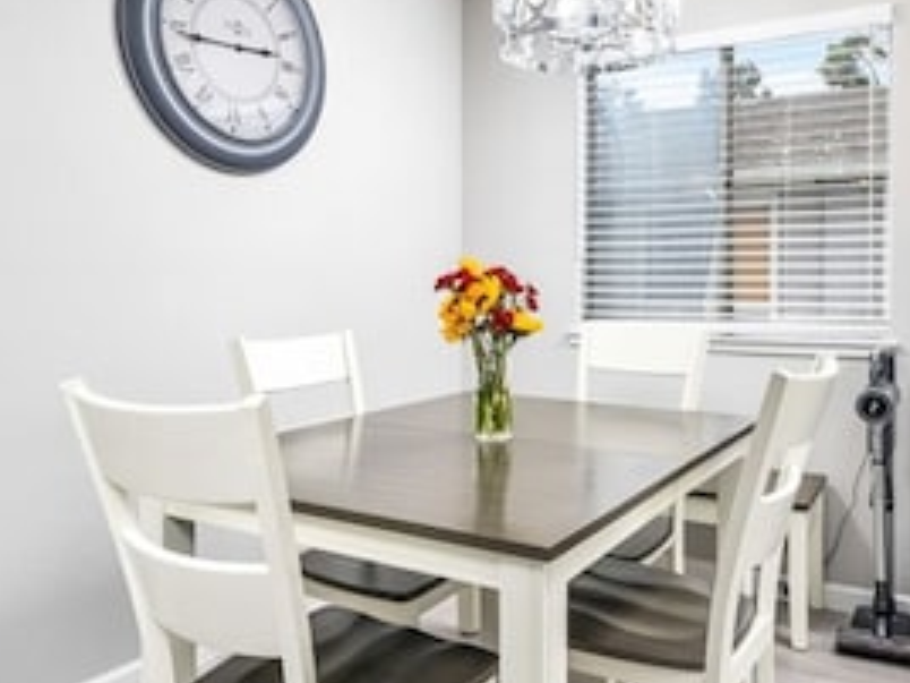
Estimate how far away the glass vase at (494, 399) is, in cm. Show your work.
Endpoints: (494, 344), (494, 442)
Real span ~ 22.5 cm
Apparent span = 442 - 344 = 98 px
Focal length ~ 830 px
Distance from the camera = focal length * real span / apparent span = 830 * 22.5 / 98 = 190.6 cm
